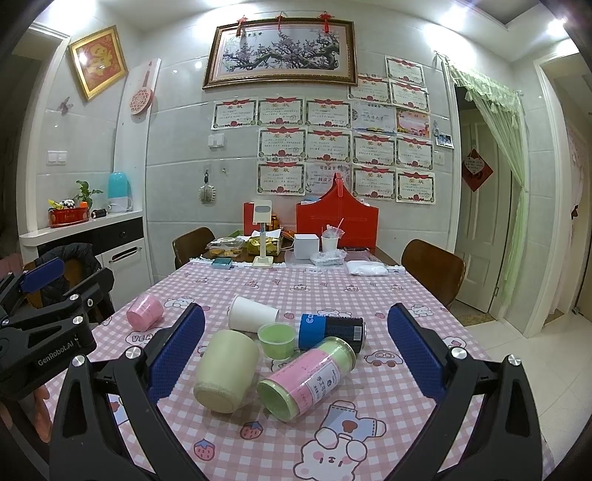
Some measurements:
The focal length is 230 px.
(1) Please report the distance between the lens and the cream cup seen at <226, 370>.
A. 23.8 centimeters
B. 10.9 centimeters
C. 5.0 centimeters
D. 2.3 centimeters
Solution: A
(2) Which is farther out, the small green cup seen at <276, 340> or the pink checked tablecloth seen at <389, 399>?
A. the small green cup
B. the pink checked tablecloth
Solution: A
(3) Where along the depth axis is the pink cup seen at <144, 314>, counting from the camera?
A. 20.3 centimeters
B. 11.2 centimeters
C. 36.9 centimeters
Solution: C
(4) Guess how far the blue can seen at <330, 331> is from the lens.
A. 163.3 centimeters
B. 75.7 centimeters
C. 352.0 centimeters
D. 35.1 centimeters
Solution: D
